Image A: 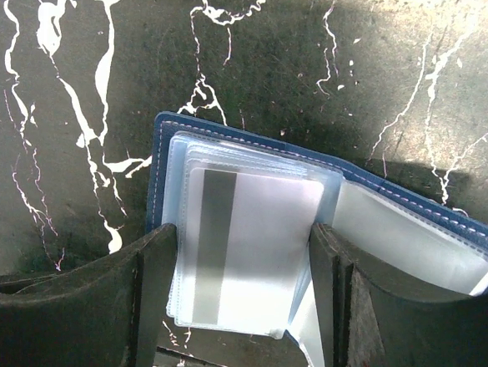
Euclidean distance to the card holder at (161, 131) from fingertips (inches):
2
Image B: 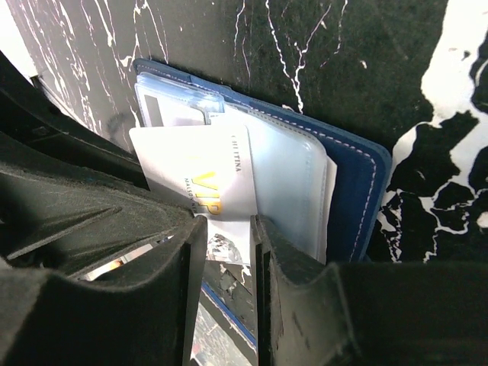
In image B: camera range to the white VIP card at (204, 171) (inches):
5
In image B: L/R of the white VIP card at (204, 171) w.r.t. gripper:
left
